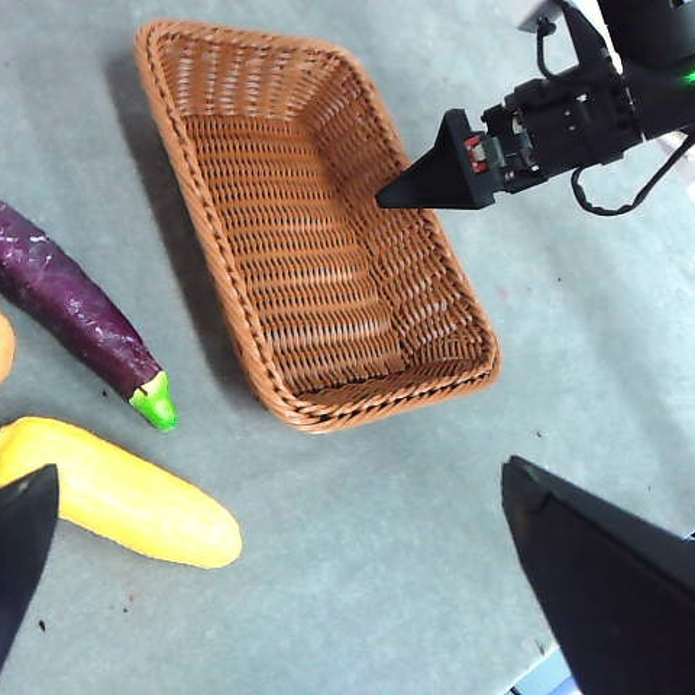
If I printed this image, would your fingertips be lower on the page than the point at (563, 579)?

no

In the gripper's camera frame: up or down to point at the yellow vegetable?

down

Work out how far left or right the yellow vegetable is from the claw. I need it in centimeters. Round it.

left 8

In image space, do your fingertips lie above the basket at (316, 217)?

no

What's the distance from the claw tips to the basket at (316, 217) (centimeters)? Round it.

40

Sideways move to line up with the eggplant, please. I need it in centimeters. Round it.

left 12

